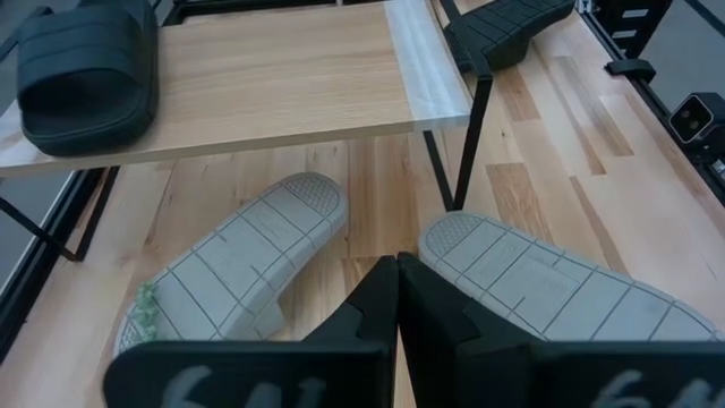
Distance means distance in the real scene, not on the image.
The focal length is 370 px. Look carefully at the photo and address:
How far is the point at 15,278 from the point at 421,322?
1.538 feet

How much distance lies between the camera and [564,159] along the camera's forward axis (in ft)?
1.422

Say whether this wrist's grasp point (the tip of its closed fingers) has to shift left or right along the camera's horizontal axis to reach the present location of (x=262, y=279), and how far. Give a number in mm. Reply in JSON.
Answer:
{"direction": "left", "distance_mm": 93}

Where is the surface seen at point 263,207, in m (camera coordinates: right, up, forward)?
(-0.092, 0.000, 0.332)

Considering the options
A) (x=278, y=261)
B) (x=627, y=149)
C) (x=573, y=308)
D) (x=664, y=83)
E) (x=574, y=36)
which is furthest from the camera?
(x=574, y=36)

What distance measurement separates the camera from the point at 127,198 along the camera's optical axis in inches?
17.39

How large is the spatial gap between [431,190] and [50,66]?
0.348 metres

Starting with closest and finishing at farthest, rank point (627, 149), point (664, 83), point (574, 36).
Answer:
point (627, 149) → point (664, 83) → point (574, 36)

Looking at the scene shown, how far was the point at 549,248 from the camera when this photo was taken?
0.308m

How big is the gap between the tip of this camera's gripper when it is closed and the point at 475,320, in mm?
45

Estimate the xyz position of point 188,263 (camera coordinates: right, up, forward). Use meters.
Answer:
(-0.151, -0.048, 0.312)

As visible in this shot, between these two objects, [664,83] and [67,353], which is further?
[664,83]

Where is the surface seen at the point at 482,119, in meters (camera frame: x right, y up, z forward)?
(0.087, 0.066, 0.272)

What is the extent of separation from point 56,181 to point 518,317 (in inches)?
20.79

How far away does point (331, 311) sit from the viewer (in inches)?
13.13

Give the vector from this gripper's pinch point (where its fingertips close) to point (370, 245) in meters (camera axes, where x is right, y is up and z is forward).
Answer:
(-0.004, -0.019, 0.266)

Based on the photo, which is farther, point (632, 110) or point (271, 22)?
point (632, 110)

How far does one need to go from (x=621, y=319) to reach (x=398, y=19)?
324mm

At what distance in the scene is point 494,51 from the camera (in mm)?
498

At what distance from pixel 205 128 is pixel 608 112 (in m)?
0.488

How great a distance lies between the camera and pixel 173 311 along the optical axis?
287 mm

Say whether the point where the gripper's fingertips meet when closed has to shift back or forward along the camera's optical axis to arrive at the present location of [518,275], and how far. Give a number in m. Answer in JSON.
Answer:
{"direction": "forward", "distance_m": 0.186}

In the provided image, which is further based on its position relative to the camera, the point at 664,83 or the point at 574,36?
the point at 574,36

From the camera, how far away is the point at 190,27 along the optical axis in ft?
1.282

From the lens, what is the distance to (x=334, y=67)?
0.325 m

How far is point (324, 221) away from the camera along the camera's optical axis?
320 millimetres

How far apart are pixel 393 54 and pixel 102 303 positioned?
0.369 metres
